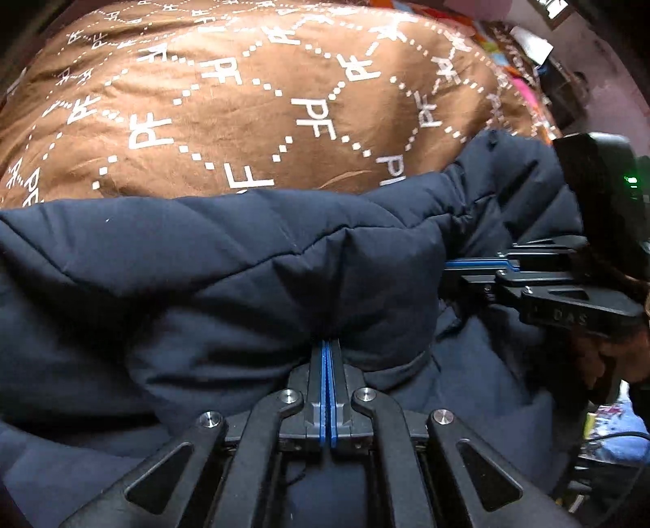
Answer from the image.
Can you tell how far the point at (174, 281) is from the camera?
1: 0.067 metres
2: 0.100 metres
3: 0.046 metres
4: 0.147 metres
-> 1
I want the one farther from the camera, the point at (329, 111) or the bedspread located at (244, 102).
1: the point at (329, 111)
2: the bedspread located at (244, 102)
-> 1
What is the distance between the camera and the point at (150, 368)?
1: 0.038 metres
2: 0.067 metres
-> 2
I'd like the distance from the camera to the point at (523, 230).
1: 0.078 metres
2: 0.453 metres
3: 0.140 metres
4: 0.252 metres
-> 3
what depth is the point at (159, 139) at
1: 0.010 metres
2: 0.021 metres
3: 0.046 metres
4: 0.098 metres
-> 4
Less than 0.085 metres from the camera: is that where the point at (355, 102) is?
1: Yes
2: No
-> 2
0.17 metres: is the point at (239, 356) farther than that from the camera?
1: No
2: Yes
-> 1
